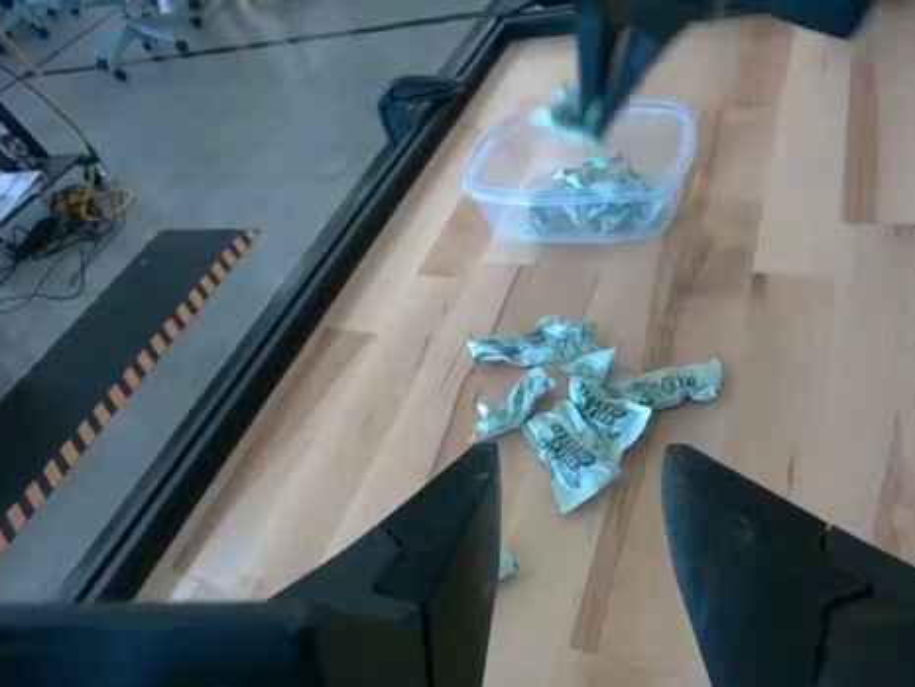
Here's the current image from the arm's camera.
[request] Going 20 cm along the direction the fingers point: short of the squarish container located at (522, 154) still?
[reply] Yep.
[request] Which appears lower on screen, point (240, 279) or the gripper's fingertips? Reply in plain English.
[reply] The gripper's fingertips are lower in the photo.
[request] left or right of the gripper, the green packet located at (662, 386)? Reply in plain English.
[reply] Going by the photo, right.
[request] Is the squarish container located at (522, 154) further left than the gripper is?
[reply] Yep.
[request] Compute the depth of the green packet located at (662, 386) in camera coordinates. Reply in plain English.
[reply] It's about 32.0 cm away.
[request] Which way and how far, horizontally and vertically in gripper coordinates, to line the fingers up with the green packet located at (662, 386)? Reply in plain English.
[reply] Move 5.8 cm right and 6.6 cm down.
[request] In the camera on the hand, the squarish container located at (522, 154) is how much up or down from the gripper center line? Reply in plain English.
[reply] Offset is 3.7 cm up.
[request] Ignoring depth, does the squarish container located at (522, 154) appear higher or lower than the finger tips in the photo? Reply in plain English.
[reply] The squarish container located at (522, 154) is higher in the photo.
